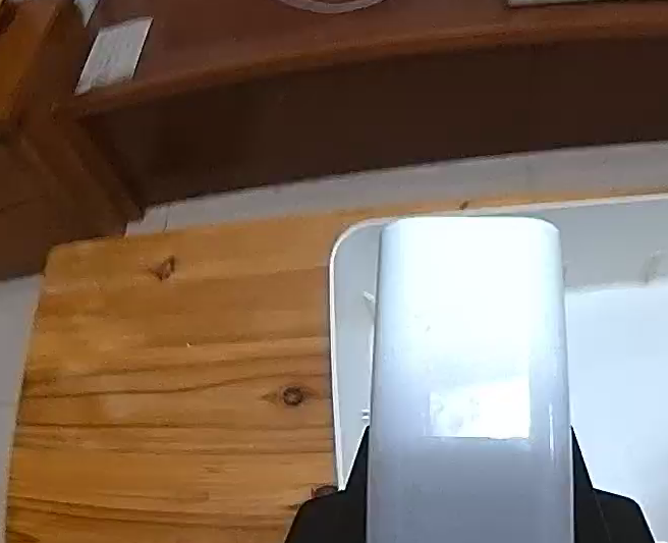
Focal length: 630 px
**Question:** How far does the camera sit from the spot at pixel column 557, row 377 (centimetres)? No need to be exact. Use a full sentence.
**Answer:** The depth of the spot at pixel column 557, row 377 is 8 centimetres.

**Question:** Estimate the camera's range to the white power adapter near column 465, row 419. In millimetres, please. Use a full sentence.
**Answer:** The camera is separated from the white power adapter near column 465, row 419 by 80 millimetres.

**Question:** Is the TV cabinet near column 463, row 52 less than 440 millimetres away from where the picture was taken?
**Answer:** no

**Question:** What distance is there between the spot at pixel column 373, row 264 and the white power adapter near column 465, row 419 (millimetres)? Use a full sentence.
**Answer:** Going straight from the spot at pixel column 373, row 264 to the white power adapter near column 465, row 419 covers 215 millimetres.

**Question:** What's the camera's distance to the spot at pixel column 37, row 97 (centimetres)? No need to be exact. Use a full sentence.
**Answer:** The distance between the lens and the spot at pixel column 37, row 97 is 99 centimetres.

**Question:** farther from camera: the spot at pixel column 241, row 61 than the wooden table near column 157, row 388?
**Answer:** yes

